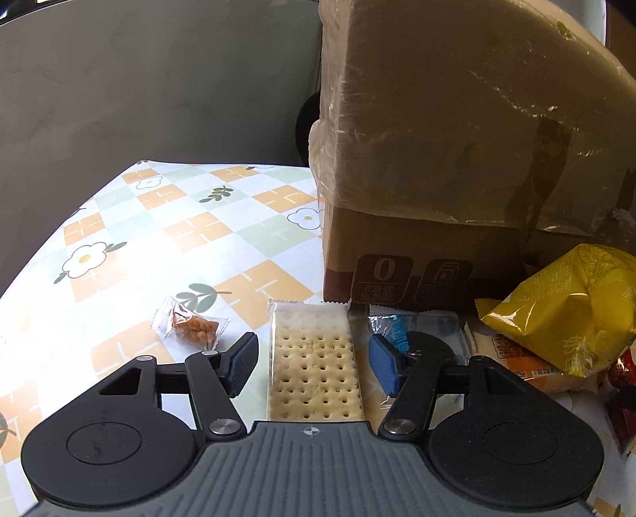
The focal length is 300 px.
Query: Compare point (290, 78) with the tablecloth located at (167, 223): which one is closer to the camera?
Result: The tablecloth located at (167, 223) sits closer.
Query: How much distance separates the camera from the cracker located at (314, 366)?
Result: Somewhere near 14.7 cm.
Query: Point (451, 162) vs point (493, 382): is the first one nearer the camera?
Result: no
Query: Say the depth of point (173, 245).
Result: The camera is 25.2 cm from point (173, 245).
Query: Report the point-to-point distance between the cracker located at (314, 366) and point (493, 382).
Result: Looks like 9.0 cm.
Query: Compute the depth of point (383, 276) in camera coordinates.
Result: It's about 17.8 cm away.
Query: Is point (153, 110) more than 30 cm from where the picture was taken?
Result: yes
